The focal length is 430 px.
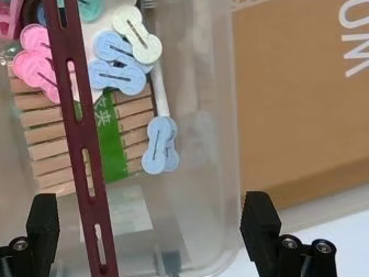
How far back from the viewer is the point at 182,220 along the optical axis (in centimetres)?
36.0

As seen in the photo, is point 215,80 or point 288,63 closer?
point 215,80

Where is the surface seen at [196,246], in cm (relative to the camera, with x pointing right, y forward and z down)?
(0.9, 32.8, 8.2)

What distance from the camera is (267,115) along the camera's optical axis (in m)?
0.46

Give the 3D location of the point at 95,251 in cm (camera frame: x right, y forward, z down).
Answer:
(-5.5, 26.0, 7.0)

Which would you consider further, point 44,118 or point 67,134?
point 44,118

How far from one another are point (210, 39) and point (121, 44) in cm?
11.9

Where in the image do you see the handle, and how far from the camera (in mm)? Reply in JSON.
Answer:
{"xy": [74, 95], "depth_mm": 247}

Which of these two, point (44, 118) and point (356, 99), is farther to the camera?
point (356, 99)

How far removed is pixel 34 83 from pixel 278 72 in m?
0.24

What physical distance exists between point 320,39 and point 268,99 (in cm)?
7.2

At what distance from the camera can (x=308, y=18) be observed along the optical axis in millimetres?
432

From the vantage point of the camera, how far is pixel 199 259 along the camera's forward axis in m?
0.32

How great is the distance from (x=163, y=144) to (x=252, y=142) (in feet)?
0.36

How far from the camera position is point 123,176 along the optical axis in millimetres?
412

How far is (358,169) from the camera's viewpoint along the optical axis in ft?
1.64

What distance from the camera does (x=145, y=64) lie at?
359mm

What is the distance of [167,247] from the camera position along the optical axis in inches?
13.02
